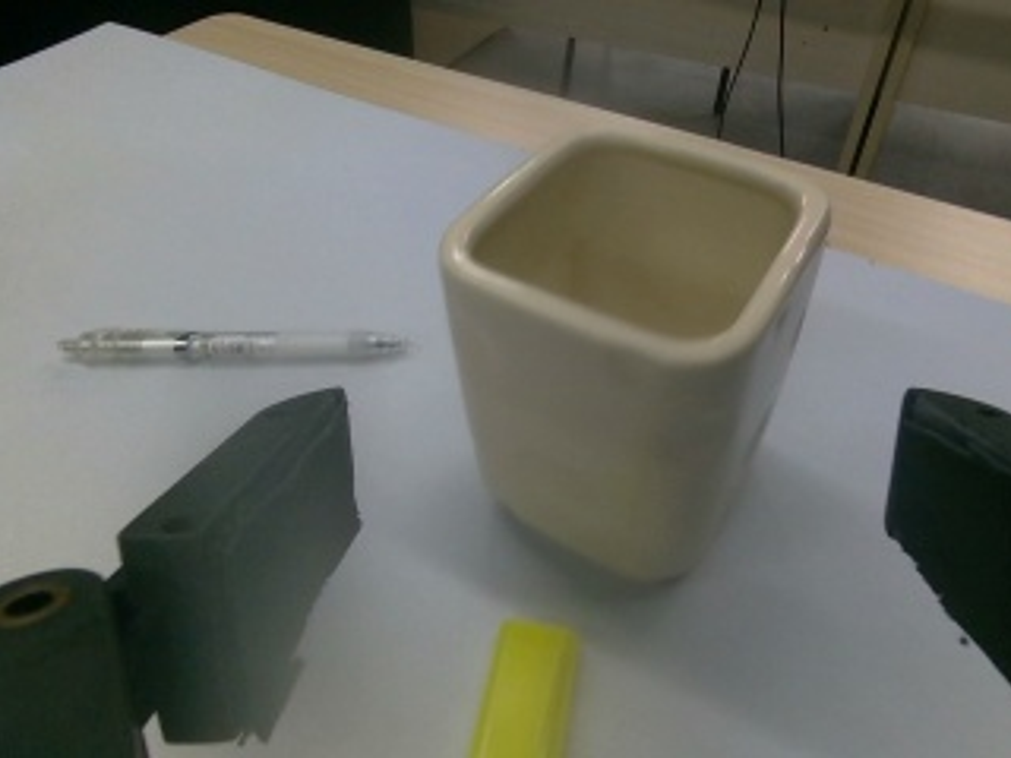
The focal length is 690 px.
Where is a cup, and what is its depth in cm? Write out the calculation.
Pixel: (630, 260)
Edges: (540, 527), (670, 138)
Apparent span = √((670 - 540)² + (527 - 138)²) = 410 px
Real span ≈ 12.2 cm
Depth = focal length × real span / apparent span = 690 × 12.2 / 410 = 20.5 cm
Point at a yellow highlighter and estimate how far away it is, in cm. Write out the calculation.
Pixel: (526, 699)
Edges: (489, 686), (570, 700)
Apparent span = √((570 - 489)² + (700 - 686)²) = 82 px
Real span ≈ 2.2 cm
Depth = focal length × real span / apparent span = 690 × 2.2 / 82 = 18.5 cm
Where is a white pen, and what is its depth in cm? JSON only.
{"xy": [102, 345], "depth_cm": 28.5}
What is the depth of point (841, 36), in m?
1.250
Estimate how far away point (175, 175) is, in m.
0.385
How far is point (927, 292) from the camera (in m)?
0.307
